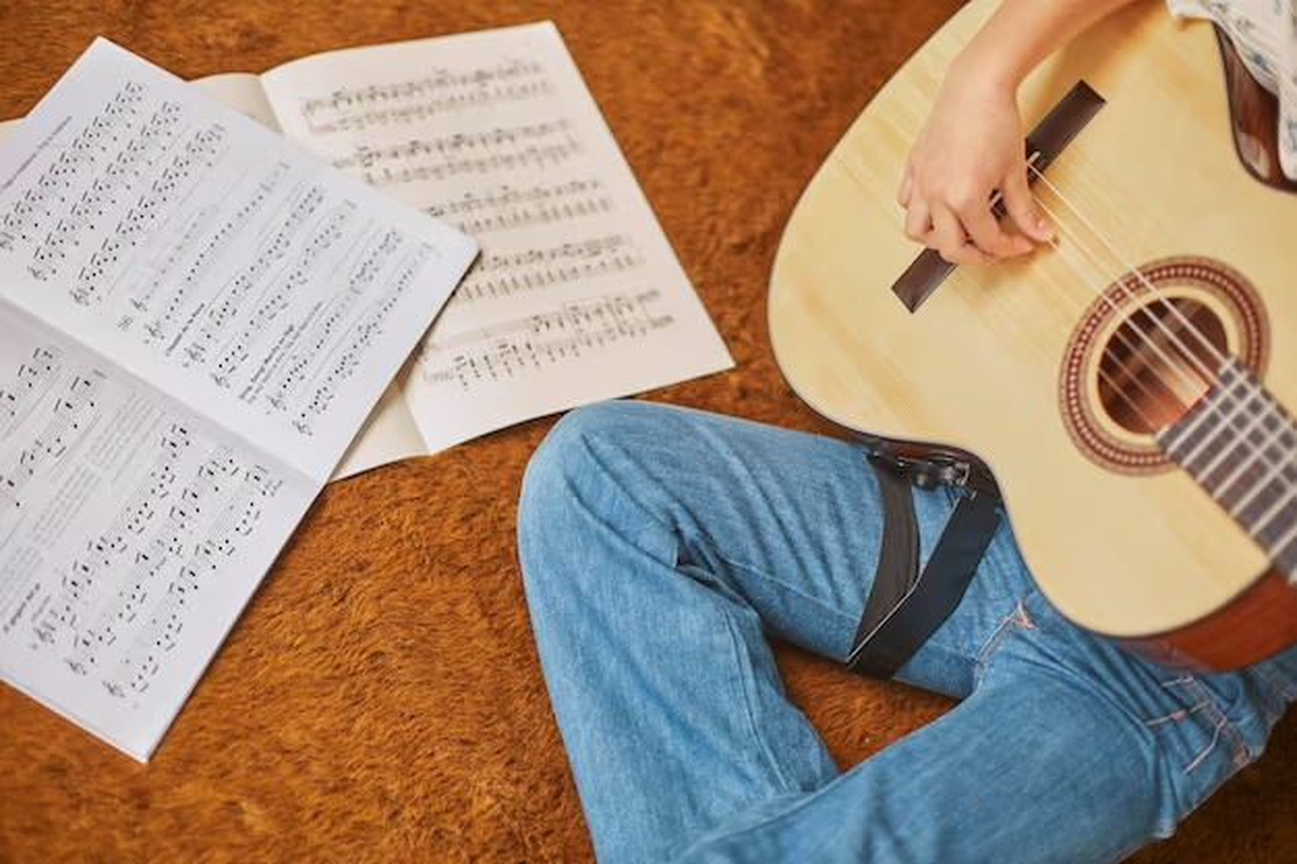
Is the open music book near (525,218) located more distant from the camera compared to the guitar string near (1136,274)? Yes or no?
yes
Tell me the distance between the camera and the guitar fretboard.
~1.07 m
Distance of the guitar bridge from the lens?
~1.24 m
Farther one, point (1148,570) or point (862,11)?
point (862,11)
Which is closer to where the photo was taken from, point (378,106) or the black guitar strap?
the black guitar strap
Say the depth of point (237,429).
~1.34 m
